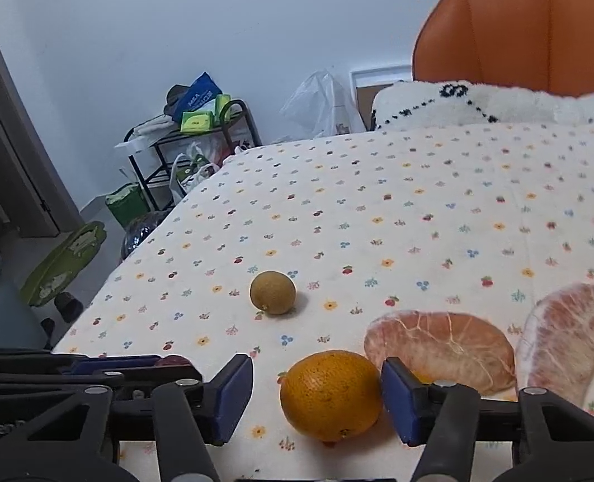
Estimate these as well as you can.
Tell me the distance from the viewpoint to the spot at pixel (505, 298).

The camera is 8.1 inches from the spot at pixel (505, 298).

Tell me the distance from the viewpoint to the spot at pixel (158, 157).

The camera is 79.4 inches from the spot at pixel (158, 157).

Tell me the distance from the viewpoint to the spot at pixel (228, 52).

The camera is 66.9 inches from the spot at pixel (228, 52).

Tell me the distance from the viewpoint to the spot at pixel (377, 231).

The camera is 11.5 inches from the spot at pixel (377, 231).

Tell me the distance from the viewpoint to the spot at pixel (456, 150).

The camera is 14.1 inches from the spot at pixel (456, 150).

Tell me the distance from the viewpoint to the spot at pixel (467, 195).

The camera is 11.7 inches from the spot at pixel (467, 195).

